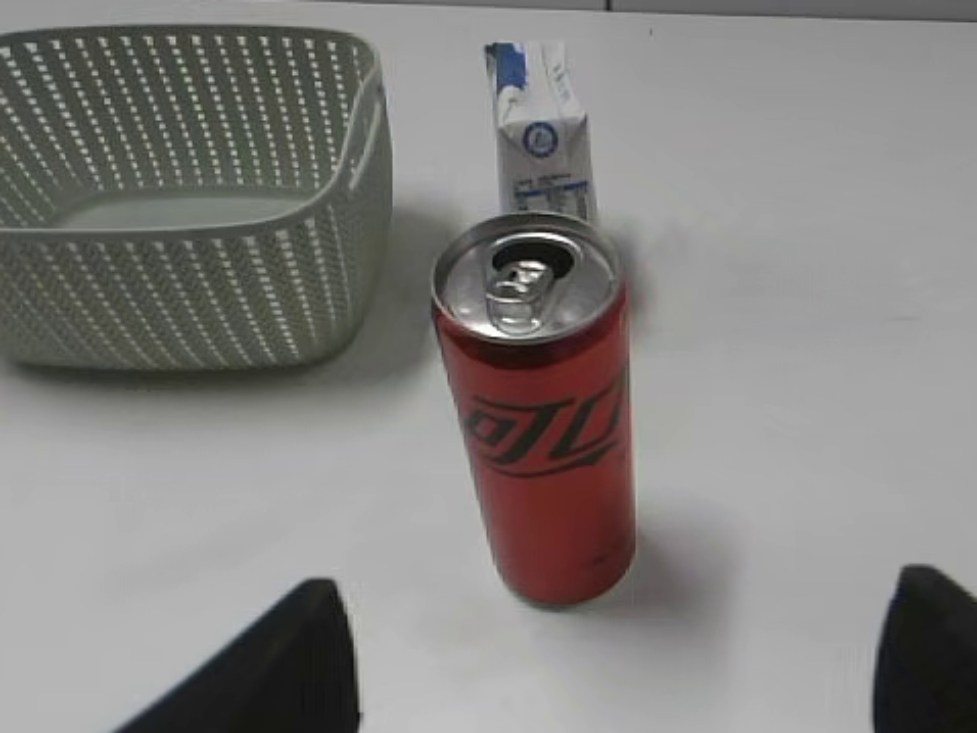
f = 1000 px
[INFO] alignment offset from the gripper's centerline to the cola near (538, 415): 2.0 centimetres left, 3.4 centimetres down
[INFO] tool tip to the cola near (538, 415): 16.2 centimetres
